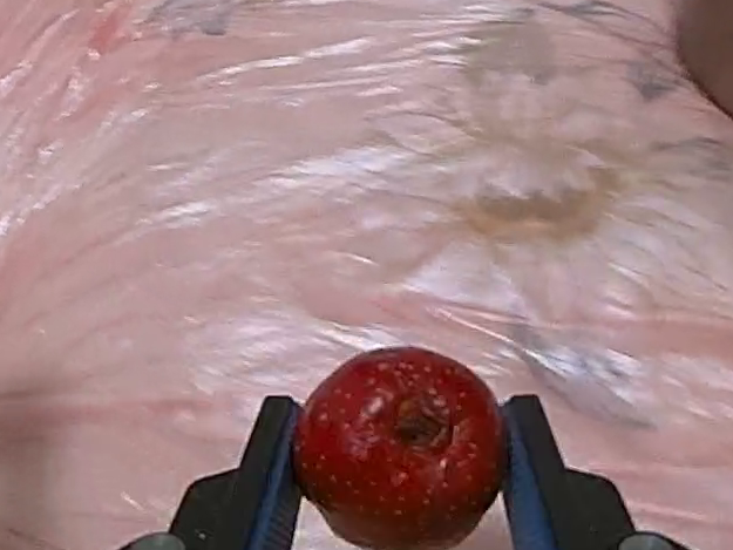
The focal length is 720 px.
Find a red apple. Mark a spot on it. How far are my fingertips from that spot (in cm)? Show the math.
Where the fingertips would meet: pixel (406, 426), depth ~ 12.9 cm
Red apple: pixel (404, 433), depth ~ 9.8 cm
Ahead = object depth - fingertip depth = 9.8 - 12.9 = -3.1 cm
Right of the fingertips ~ -0.1 cm
Down from the fingertips ~ -0.8 cm
Straight-line distance = sqrt(ahead**2 + right**2 + down**2) = sqrt((-3.1)**2 + (-0.1)**2 + (-0.8)**2) = 3.2 cm
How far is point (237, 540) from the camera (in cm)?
8.2
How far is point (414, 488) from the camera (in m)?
0.10
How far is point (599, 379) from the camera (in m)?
0.20
